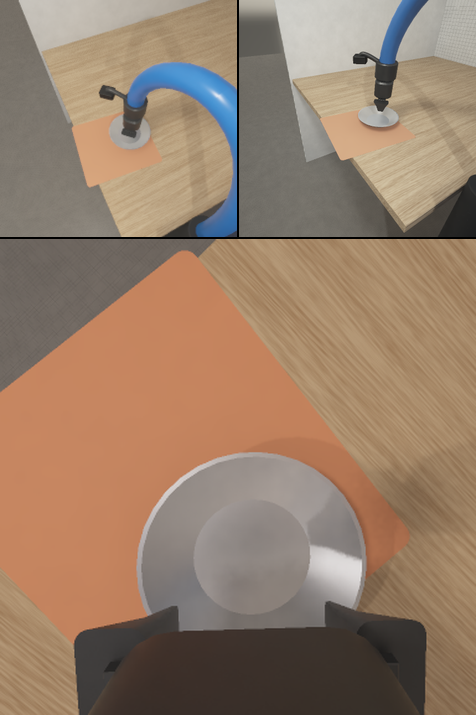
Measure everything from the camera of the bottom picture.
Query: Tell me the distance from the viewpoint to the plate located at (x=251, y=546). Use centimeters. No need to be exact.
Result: about 21 centimeters
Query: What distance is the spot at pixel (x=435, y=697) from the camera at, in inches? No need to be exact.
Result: about 9 inches
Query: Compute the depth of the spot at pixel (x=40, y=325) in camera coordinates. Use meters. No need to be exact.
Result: about 0.87 meters
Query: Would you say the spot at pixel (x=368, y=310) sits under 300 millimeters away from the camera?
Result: yes
